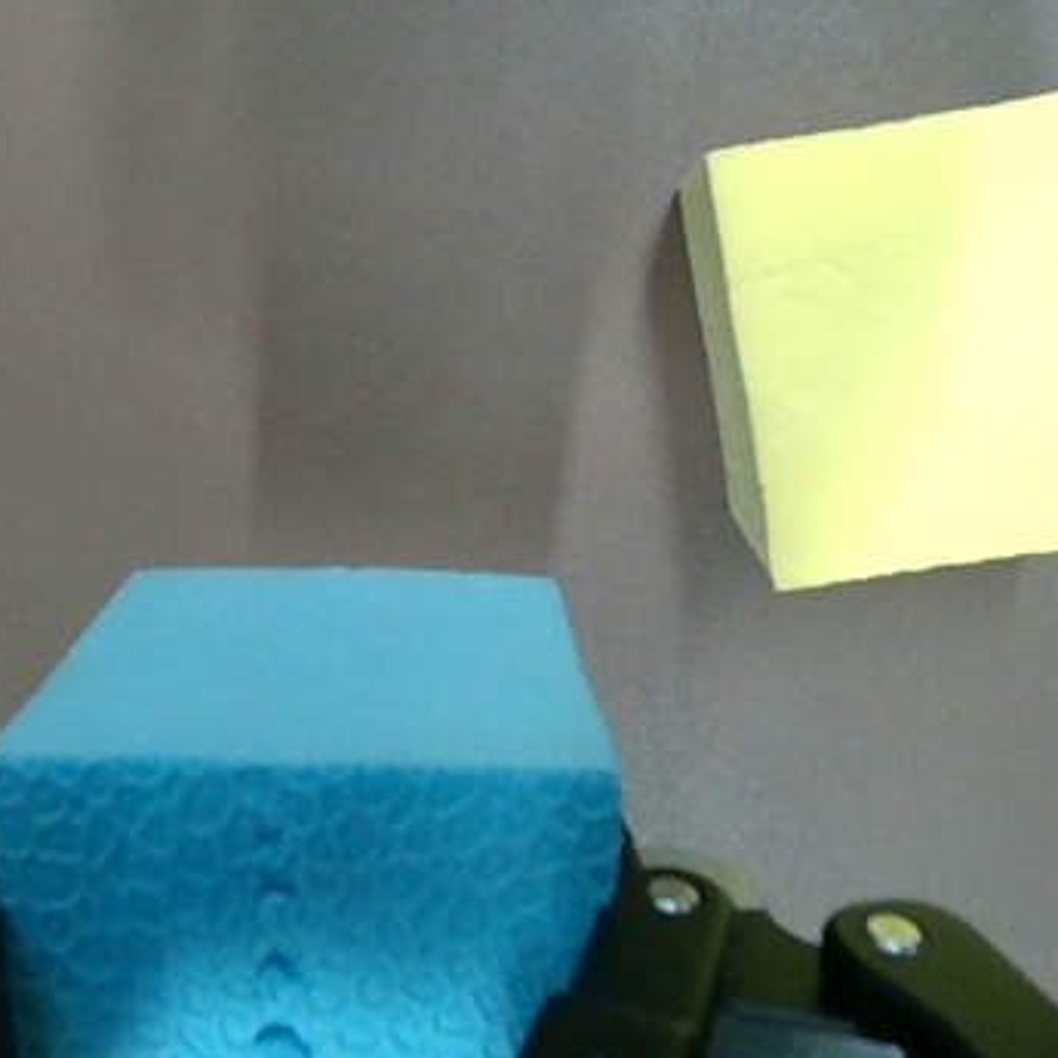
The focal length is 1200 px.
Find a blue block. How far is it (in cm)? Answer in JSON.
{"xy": [299, 816], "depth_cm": 10.5}
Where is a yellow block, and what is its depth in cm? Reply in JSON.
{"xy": [942, 309], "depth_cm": 16.5}
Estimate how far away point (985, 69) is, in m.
0.22
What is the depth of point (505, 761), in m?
0.11
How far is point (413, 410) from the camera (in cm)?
23.9
